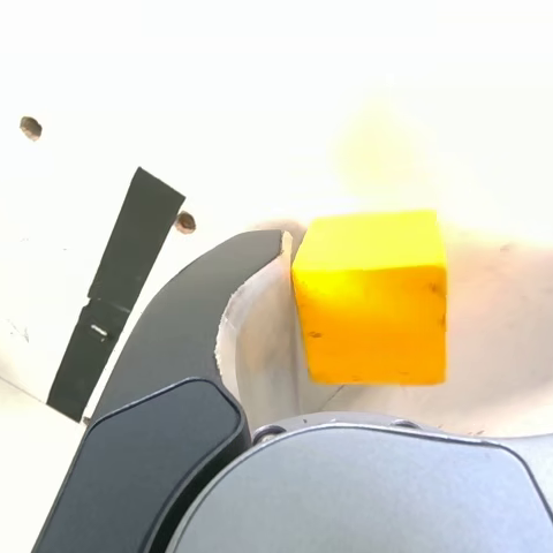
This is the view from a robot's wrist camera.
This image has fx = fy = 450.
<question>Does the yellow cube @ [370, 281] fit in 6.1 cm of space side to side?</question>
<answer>yep</answer>
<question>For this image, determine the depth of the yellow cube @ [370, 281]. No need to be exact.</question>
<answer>Around 11 cm.</answer>
